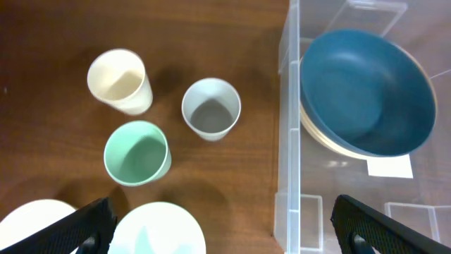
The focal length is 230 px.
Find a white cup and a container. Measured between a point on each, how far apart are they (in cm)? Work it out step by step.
White cup: at (118, 80), depth ≈ 35.3 cm
Container: at (320, 173), depth ≈ 36.1 cm
Offset in the image plane ≈ 34.8 cm
Depth offset = 36.1 - 35.3 = 0.8 cm
Distance = √(offset in the image plane² + depth offset²) = √(34.8² + 0.8²) = 34.8 cm
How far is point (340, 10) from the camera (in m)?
0.349
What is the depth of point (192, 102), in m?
0.332
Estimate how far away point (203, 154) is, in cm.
36.3
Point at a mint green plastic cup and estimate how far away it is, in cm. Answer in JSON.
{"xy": [137, 155], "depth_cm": 35.0}
